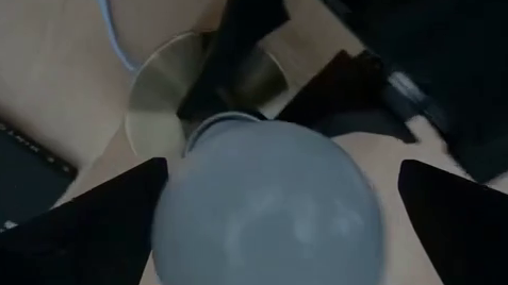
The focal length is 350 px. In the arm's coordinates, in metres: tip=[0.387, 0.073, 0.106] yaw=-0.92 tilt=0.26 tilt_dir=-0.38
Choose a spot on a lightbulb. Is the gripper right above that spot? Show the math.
Lightbulb: pixel (266, 205)
Going straight down, the gripper lands at: (280, 170)
Gap right in the image ~ -0.014 m
Gap up in the image ~ 0.007 m (as if seen from straight overhead; perspective puts the point's pixel below the landing spot)
Image right, in the arm's axes = (cos(yaw), sin(yaw)) = (cos(-0.92), sin(-0.92)) = (0.606, -0.796)
Image up, in the arm's axes = (-sin(yaw), cos(yaw)) = (0.796, 0.606)
Move = gap right * image right + gap up * image up = -0.014 * (0.606, -0.796) + 0.007 * (0.796, 0.606) = (-0.003, 0.015) m
Goal = tip + move = (0.387, 0.073) + (-0.003, 0.015) = (0.384, 0.088) m
Length of the move = sqrt((-0.003)**2 + 0.015**2) = 0.015 m
Lined up (within 0.02 m)? 0.015 < 0.02, so yes
